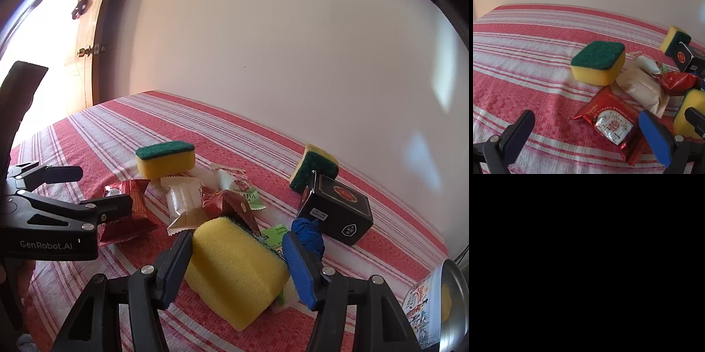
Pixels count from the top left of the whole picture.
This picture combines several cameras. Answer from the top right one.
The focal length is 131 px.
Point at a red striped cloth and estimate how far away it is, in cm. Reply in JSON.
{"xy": [505, 65], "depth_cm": 17.6}
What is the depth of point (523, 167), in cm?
9.0
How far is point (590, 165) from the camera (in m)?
0.10
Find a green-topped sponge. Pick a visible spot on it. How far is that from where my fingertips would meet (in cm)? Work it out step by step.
Where the fingertips would meet: pixel (586, 108), depth ≈ 13.1 cm
Green-topped sponge: pixel (598, 63), depth ≈ 15.7 cm
Forward = object depth - fingertip depth = 15.7 - 13.1 = 2.6 cm
Right of the fingertips ≈ 1.5 cm
Down from the fingertips ≈ -4.9 cm
Straight-line distance = √(forward² + right² + down²) = √(2.6² + 1.5² + (-4.9)²) = 5.7 cm
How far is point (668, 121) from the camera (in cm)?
13.9
